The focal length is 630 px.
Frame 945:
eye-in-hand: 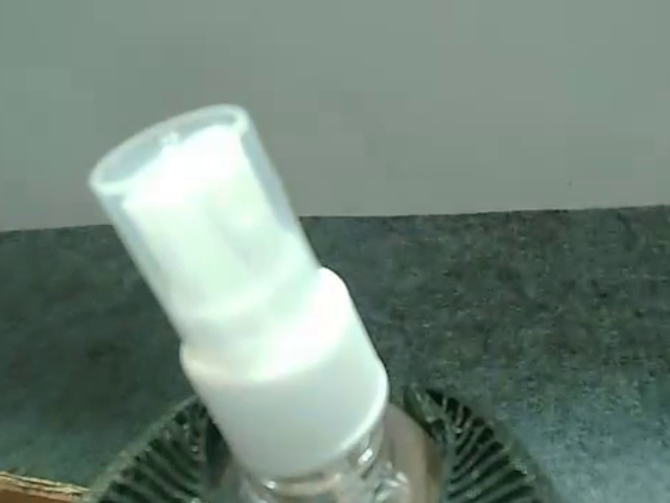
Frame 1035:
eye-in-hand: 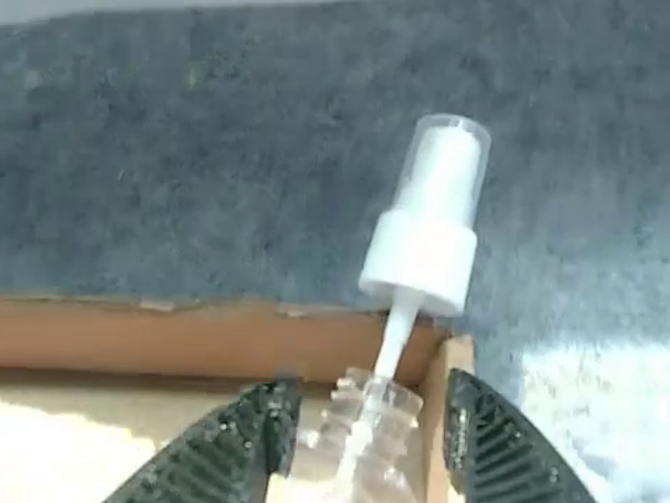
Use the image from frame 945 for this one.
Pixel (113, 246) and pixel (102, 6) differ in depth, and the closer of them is pixel (102, 6).
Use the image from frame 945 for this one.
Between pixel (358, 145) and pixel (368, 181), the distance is 1.9 cm.
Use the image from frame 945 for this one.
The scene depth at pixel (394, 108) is 25.1 cm.
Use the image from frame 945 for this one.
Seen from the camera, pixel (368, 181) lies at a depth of 27.7 cm.
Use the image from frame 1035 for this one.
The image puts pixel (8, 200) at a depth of 21.4 cm.
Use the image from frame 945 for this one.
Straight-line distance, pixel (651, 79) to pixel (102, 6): 20.0 cm.
